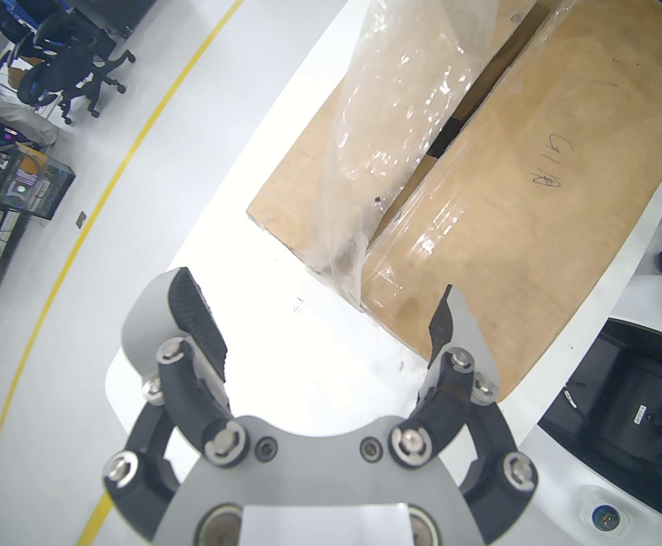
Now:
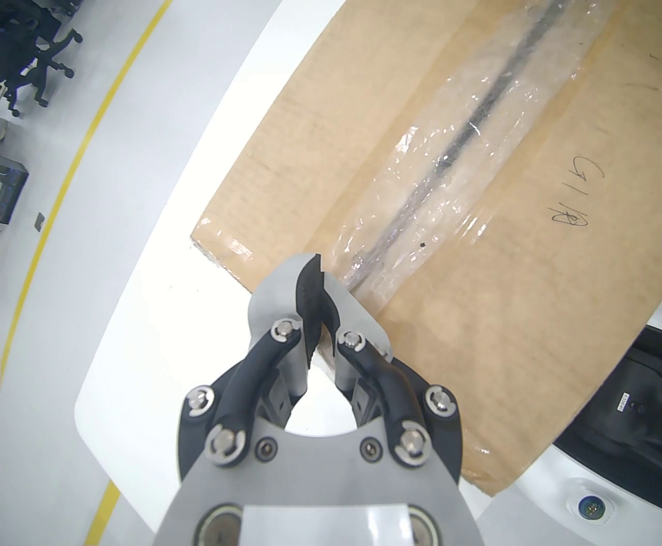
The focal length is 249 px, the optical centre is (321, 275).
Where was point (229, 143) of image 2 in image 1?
[274, 145]
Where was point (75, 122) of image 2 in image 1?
[124, 132]
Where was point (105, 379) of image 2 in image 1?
hidden
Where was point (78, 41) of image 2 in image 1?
[132, 61]
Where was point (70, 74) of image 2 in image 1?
[122, 90]
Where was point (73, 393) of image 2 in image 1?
[91, 381]
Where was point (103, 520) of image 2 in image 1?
[102, 512]
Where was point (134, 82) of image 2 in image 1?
[181, 101]
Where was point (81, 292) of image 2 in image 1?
[113, 285]
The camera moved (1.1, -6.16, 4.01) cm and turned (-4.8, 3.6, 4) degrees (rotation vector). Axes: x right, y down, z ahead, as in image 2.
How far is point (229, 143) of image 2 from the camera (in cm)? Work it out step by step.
Match in image 1: (274, 145)
Lens distortion: small
With the camera's turn undone = (274, 145) rotated by (4.8, -3.6, -4) degrees = (244, 119)
Shift in y = 119 - 143 = -24 px
Pixels from centre = 119 - 275 = -156 px
Depth = (focal length × move down - pixels from centre × move ahead) / shift = (249 × (-6.16) - (-156) × 4.01) / (-24) = (-1533.84 - (-625.56)) / (-24) = -908.28 / (-24) = 37.8 cm
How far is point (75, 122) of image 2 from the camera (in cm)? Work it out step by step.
Match in image 1: (124, 132)
Lens distortion: too large to triangulate
Depth ≈ 155.7 cm
